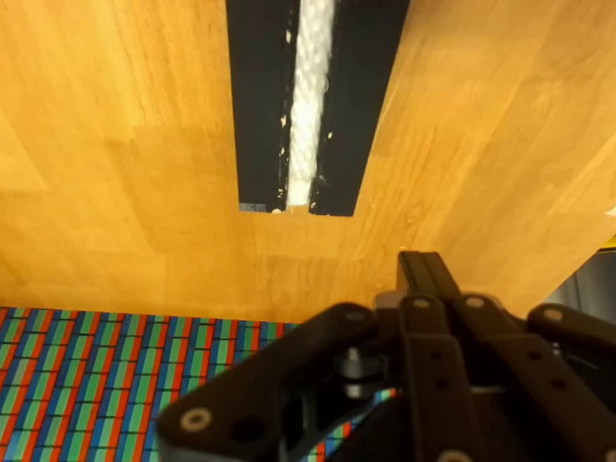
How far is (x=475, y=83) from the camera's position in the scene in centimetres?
26.7

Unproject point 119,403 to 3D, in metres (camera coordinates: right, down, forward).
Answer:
(-0.300, 0.277, 0.773)

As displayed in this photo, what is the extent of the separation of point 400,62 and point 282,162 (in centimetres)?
8.8

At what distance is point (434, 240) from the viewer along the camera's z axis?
400mm

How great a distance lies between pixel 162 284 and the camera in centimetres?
48.6

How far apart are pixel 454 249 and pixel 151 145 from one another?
26.1 centimetres

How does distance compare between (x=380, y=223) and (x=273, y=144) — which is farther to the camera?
(x=380, y=223)

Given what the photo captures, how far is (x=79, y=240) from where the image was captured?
0.424 m

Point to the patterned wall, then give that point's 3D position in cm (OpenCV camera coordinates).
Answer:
(92, 385), at (-34.8, 25.2, 78.7)

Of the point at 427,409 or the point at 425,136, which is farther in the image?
the point at 425,136

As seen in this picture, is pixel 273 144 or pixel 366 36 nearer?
pixel 366 36

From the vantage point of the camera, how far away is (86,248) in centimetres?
43.4

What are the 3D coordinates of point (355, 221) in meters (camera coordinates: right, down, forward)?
(0.039, -0.008, 0.383)

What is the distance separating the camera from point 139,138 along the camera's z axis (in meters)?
0.319

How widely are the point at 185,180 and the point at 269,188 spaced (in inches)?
4.40

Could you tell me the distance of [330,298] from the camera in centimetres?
49.9

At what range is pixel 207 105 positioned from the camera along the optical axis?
292mm

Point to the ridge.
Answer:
(312, 77)

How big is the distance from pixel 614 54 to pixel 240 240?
299 mm
